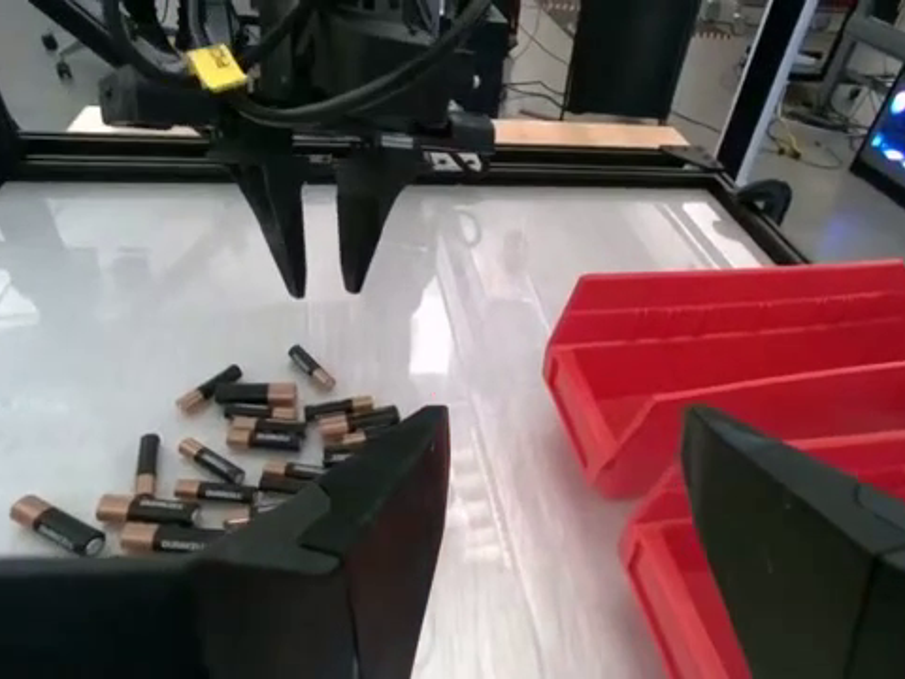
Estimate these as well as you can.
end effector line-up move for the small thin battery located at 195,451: 192 millimeters left and 130 millimeters down
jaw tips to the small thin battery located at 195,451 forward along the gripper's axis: 209 millimeters
